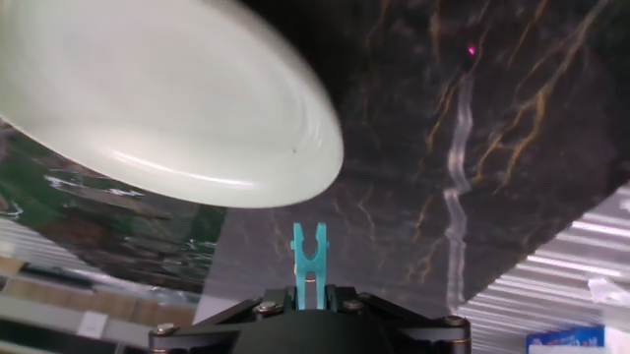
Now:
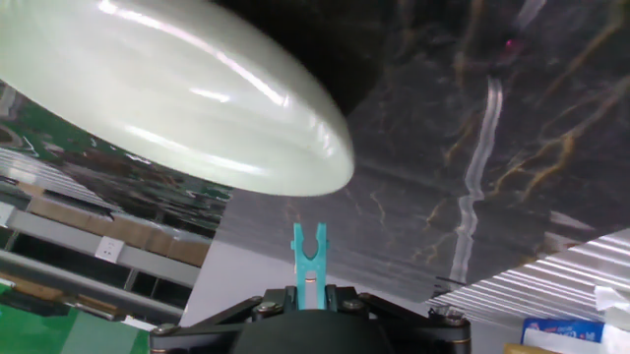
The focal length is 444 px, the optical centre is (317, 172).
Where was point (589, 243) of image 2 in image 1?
[574, 225]
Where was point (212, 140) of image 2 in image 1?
[197, 158]
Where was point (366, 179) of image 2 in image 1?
[353, 185]
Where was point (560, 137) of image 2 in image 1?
[533, 98]
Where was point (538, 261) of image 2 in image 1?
[530, 257]
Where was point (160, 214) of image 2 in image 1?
[143, 272]
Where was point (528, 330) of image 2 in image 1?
[531, 347]
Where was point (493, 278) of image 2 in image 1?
[489, 289]
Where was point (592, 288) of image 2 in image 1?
[585, 283]
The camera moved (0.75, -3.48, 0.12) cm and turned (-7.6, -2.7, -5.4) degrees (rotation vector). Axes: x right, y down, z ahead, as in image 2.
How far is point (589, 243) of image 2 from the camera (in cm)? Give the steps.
In image 1: (574, 225)
Lens distortion: small
With the camera's turn undone = (574, 225) rotated by (7.6, 2.7, 5.4) degrees = (596, 192)
Parallax in y = 192 - 243 = -51 px
Pixels from centre = 192 - 172 = 20 px
Depth = (focal length * move down - pixels from centre * move ahead) / parallax = (444 * (-3.48) - 20 * 0.12) / (-51) = (-1545.12 - 2.4) / (-51) = -1547.52 / (-51) = 30.3 cm
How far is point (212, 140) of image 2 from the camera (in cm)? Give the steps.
In image 1: (197, 158)
Lens distortion: small
With the camera's turn undone = (197, 158) rotated by (7.6, 2.7, 5.4) degrees = (222, 89)
Parallax in y = 89 - 140 = -51 px
Pixels from centre = 89 - 172 = -83 px
Depth = (focal length * move down - pixels from centre * move ahead) / parallax = (444 * (-3.48) - (-83) * 0.12) / (-51) = (-1545.12 - (-9.96)) / (-51) = -1535.16 / (-51) = 30.1 cm
